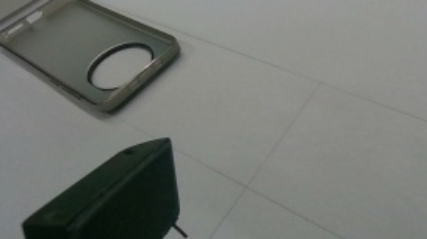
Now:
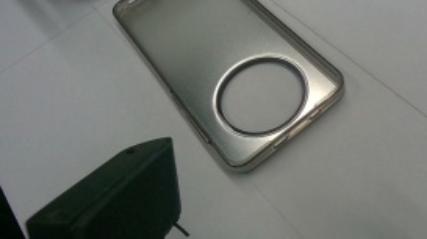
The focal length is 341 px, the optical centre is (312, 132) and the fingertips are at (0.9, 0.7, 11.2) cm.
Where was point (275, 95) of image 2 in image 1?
[132, 64]
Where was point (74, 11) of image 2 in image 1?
out of view
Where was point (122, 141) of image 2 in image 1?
[11, 122]
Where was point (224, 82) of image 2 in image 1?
[93, 65]
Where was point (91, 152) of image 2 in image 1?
out of view
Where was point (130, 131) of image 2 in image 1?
[17, 114]
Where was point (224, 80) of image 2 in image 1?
[92, 64]
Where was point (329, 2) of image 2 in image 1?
[167, 4]
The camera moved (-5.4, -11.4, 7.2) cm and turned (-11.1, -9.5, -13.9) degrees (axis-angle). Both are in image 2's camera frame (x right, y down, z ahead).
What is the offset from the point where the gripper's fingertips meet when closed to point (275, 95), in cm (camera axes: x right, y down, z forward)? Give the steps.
Same point in image 1: (132, 64)
Lens distortion: small
With the camera's turn undone = (132, 64) rotated by (11.1, 9.5, 13.9) degrees = (218, -36)
Shift in y = -36 − 95 = -131 px
Pixels from centre = -36 − 132 = -168 px
Depth = (focal length × move down − pixels from centre × move ahead) / shift = (341 × (-11.4) − (-168) × 7.2) / (-131) = (-3887.4 − (-1209.6)) / (-131) = -2677.8 / (-131) = 20.4 cm
Right of the camera = (x − centre x) × depth / focal length = (275 − 312) × 20.4 / 341 = -2.2 cm
Down from the camera = (y − centre y) × depth / focal length = (95 − 132) × 20.4 / 341 = -2.2 cm
Offset = (right, down, depth) − fingertips = (-2.2, -2.2, 20.4) − (0.9, 0.7, 11.2) = (-3.1, -2.9, 9.2) cm
Between the fingers? no
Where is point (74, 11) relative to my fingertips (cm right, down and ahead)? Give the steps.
Same point in image 1: out of view, so can't triangulate
Estimated depth ≈ 25.1 cm
Right of the camera ≈ -17.7 cm
Down from the camera ≈ -9.0 cm
Offset = (right, down, depth) − fingertips = (-17.7, -9.0, 25.1) − (0.9, 0.7, 11.2) = (-18.6, -9.7, 13.9) cm
Between the fingers? no
